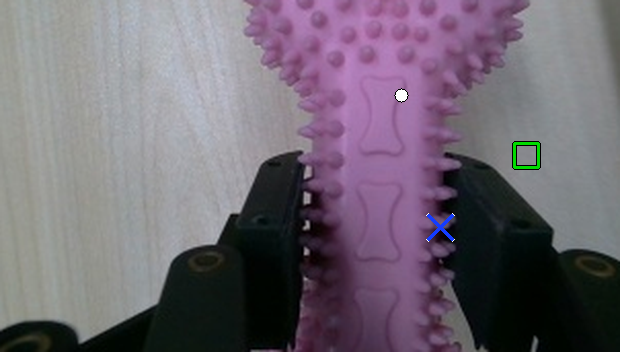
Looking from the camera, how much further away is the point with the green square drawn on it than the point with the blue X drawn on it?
1.9 inches
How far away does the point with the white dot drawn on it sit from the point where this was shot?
2.9 inches
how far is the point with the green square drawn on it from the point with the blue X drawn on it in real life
2.5 inches
